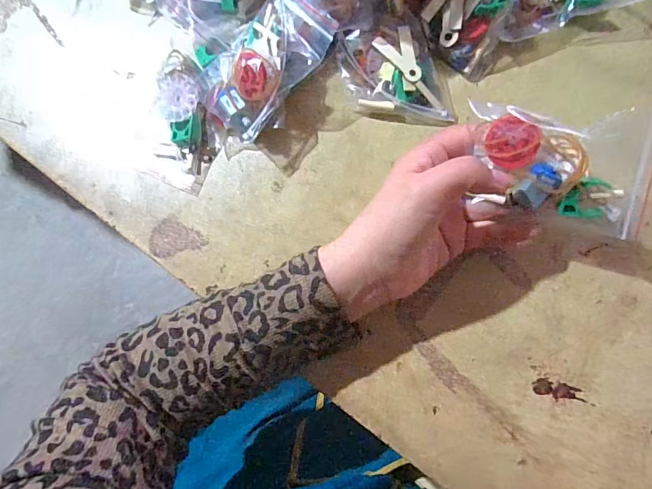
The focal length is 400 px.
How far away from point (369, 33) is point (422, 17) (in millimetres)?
43

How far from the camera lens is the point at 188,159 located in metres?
0.354

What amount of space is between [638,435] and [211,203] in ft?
1.230

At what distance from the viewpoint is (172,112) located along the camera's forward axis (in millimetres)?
348

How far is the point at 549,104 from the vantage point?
1.038ft

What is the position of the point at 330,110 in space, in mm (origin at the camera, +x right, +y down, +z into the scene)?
(4, -115, 342)

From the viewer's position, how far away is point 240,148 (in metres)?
0.352

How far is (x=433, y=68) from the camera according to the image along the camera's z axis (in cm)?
32.4

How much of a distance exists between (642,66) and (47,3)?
1.785 ft

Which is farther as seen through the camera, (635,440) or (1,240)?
(1,240)

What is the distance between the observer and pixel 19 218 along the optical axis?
1.217 metres

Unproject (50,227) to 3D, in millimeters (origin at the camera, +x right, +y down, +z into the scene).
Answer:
(-823, -52, 1204)

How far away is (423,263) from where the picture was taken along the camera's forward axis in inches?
11.00

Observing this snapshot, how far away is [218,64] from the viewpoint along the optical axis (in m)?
0.341

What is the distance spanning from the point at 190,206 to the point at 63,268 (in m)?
1.060

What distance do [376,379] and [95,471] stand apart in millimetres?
193

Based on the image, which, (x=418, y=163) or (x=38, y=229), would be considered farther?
(x=38, y=229)

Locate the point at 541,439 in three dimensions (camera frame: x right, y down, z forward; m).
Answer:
(0.160, 0.144, 0.295)

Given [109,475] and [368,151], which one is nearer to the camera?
[109,475]

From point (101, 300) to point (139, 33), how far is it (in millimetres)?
958

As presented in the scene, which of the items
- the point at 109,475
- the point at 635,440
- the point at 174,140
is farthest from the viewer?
the point at 174,140

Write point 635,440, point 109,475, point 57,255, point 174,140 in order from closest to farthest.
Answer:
1. point 109,475
2. point 635,440
3. point 174,140
4. point 57,255

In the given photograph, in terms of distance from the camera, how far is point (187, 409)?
0.280 meters
